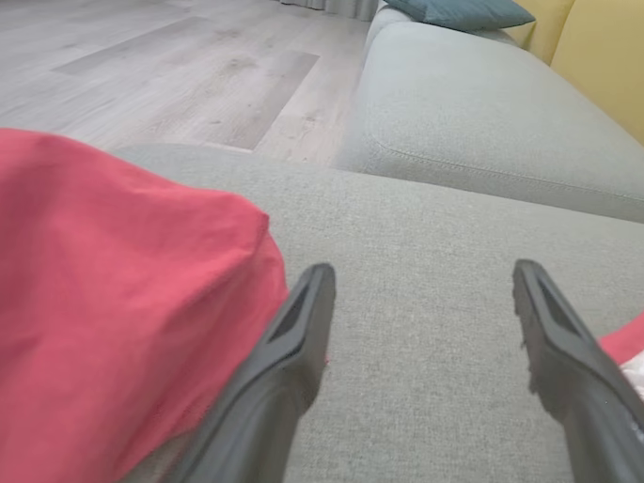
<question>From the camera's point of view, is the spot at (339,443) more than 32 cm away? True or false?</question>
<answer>False.</answer>
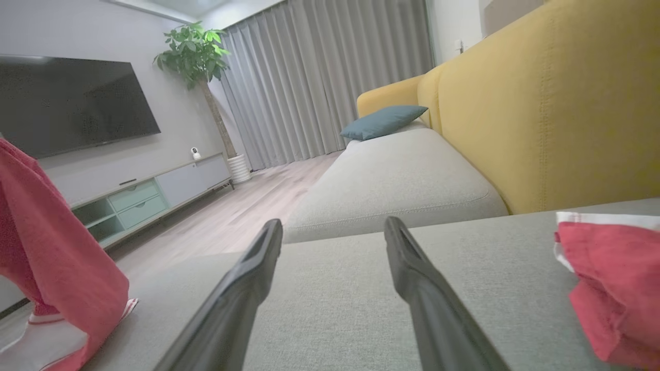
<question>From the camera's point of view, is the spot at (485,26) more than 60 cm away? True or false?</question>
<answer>True.</answer>
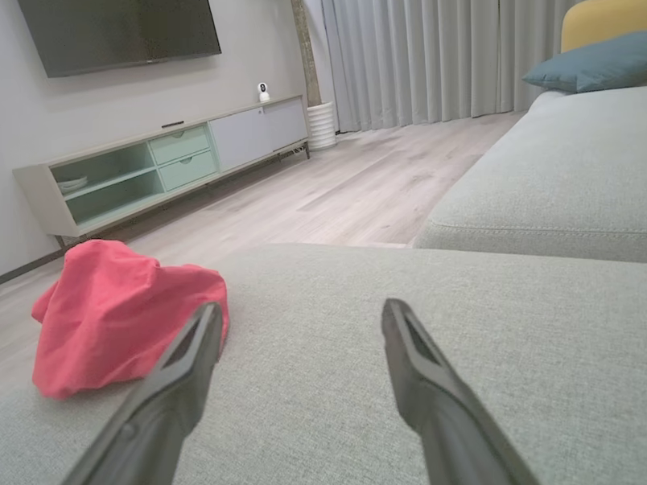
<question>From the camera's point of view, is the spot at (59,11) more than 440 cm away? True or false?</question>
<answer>False.</answer>
